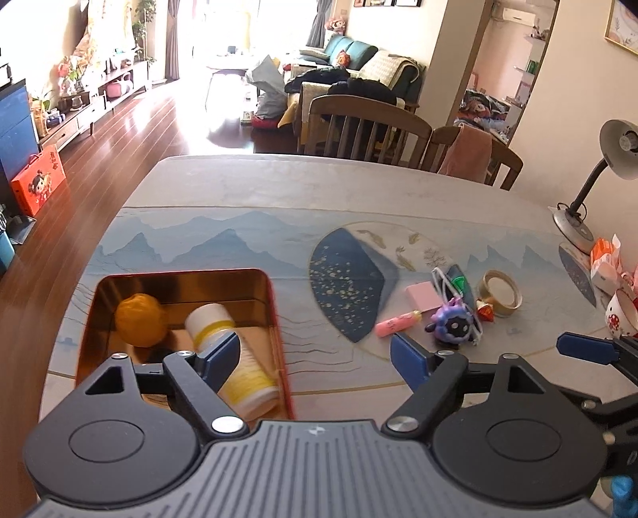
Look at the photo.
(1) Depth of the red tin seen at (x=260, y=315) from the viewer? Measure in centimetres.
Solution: It's roughly 31.8 cm from the lens.
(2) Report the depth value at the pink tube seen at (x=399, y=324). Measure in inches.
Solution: Approximately 13.1 in.
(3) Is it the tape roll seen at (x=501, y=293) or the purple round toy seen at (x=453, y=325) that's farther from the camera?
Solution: The tape roll, I'd say.
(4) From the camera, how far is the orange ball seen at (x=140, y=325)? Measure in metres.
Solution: Maybe 0.237 m.
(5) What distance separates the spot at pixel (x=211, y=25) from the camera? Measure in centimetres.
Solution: About 316.2 cm from the camera.
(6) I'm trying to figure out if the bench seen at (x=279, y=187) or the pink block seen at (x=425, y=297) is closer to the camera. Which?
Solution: Going with the pink block.
